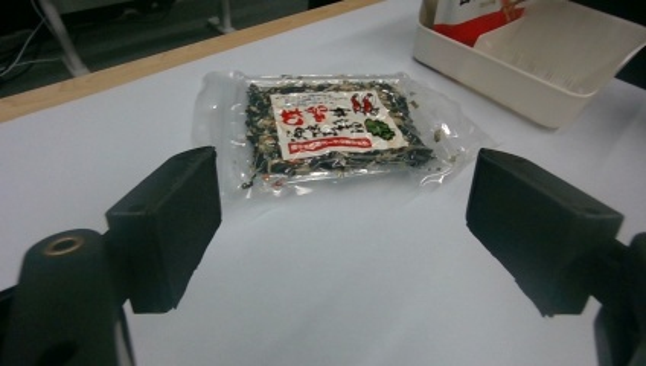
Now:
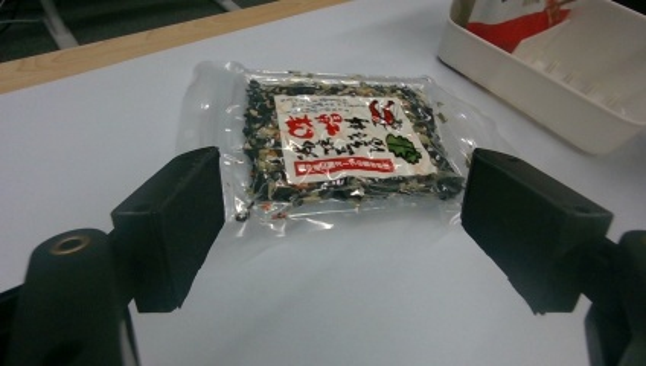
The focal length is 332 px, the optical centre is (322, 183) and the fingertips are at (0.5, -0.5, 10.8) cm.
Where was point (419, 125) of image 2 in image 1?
[394, 111]
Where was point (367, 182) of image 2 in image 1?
[349, 155]
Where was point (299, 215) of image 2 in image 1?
[294, 182]
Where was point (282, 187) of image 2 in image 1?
[278, 163]
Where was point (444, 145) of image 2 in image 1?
[416, 126]
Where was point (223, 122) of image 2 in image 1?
[228, 117]
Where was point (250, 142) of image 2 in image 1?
[251, 131]
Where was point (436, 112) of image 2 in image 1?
[409, 100]
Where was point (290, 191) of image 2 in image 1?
[285, 165]
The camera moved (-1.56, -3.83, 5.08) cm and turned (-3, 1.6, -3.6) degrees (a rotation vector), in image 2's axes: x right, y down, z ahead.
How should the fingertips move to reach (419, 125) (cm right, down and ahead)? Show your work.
Match in image 1: (394, 111)
Lens distortion: small
With the camera's turn undone = (394, 111) rotated by (3, -1.6, 3.6) degrees = (390, 97)
Disparity in x = 390 - 419 = -29 px
Pixels from centre = 390 - 322 = 68 px
Depth = (focal length · move right - pixels from centre · move ahead) / disparity = (332 · (-1.56) - 68 · 5.08) / (-29) = (-517.92 - 345.44) / (-29) = -863.36 / (-29) = 29.8 cm
Right of the camera = (x - centre x) · depth / focal length = (419 - 322) · 29.8 / 332 = 8.7 cm
Down from the camera = (y - centre y) · depth / focal length = (125 - 183) · 29.8 / 332 = -5.2 cm
Offset = (right, down, depth) - fingertips = (8.7, -5.2, 29.8) - (0.5, -0.5, 10.8) = (8.2, -4.7, 19.0) cm
Between the fingers? no
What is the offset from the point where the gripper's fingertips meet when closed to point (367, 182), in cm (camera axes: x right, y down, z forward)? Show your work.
Match in image 1: (349, 155)
Lens distortion: small
With the camera's turn undone = (349, 155) rotated by (3, -1.6, 3.6) degrees = (342, 139)
Disparity in y = 139 - 182 = -43 px
Pixels from centre = 139 - 183 = -44 px
Depth = (focal length · move down - pixels from centre · move ahead) / disparity = (332 · (-3.83) - (-44) · 5.08) / (-43) = (-1271.56 - (-223.52)) / (-43) = -1048.04 / (-43) = 24.4 cm
Right of the camera = (x - centre x) · depth / focal length = (367 - 322) · 24.4 / 332 = 3.3 cm
Down from the camera = (y - centre y) · depth / focal length = (182 - 183) · 24.4 / 332 = -0.1 cm
Offset = (right, down, depth) - fingertips = (3.3, -0.1, 24.4) - (0.5, -0.5, 10.8) = (2.8, 0.4, 13.6) cm
Between the fingers? no
